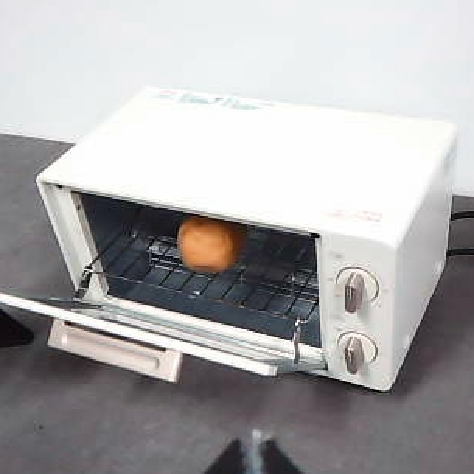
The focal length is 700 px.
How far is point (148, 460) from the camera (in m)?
0.662
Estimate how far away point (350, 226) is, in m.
0.568
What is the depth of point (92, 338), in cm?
69.5
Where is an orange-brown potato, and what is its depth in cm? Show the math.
Position in the image: (209, 243)
Edge pixels: (178, 240), (239, 251)
Apparent span = sqrt((239 - 178)^2 + (251 - 240)^2) = 62 px
Actual span: about 5.9 cm
Distance from the camera = focal length * actual span / apparent span = 700 * 5.9 / 62 = 66.6 cm
